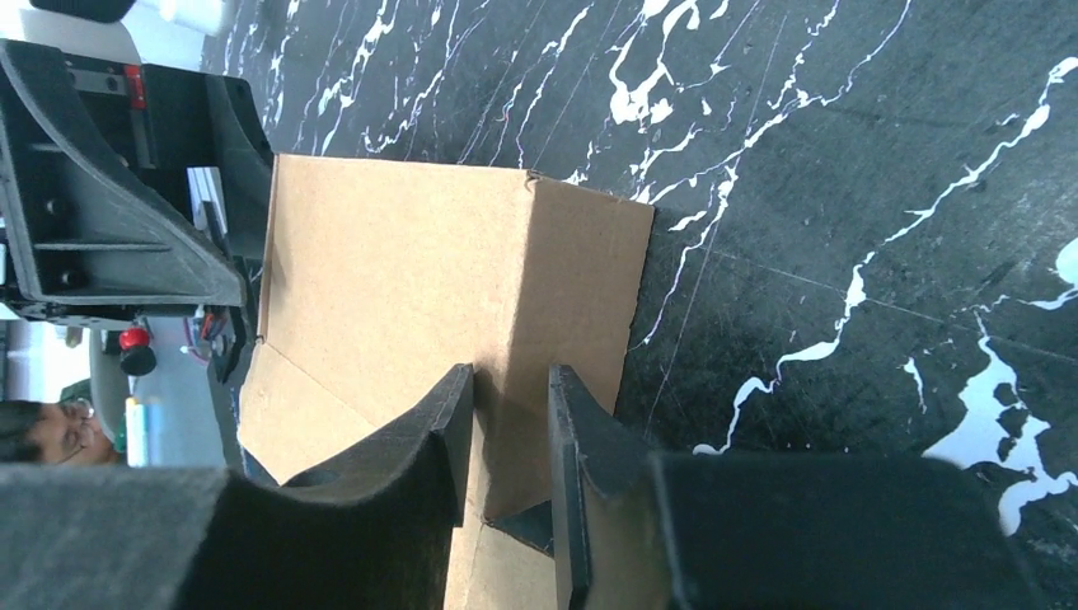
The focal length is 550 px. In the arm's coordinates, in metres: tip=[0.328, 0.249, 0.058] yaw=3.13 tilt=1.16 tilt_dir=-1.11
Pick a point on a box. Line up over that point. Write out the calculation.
Box: at (443, 266)
Where the gripper would land: (511, 375)
Offset right in the picture ~ -0.018 m
Offset up in the picture ~ 0.032 m
Picture right, in the arm's axes = (cos(yaw), sin(yaw)) = (cos(3.13), sin(3.13)) = (-1.000, 0.012)
Picture up, in the arm's axes = (-sin(yaw), cos(yaw)) = (-0.012, -1.000)
Move = offset right * picture right + offset up * picture up = -0.018 * (-1.000, 0.012) + 0.032 * (-0.012, -1.000) = (0.018, -0.032) m
Target = tip + move = (0.328, 0.249) + (0.018, -0.032) = (0.346, 0.217) m
Length of the move = sqrt(0.018**2 + (-0.032)**2) = 0.037 m
Lined up before the move (within 0.02 m)? 0.037 >= 0.02, so no
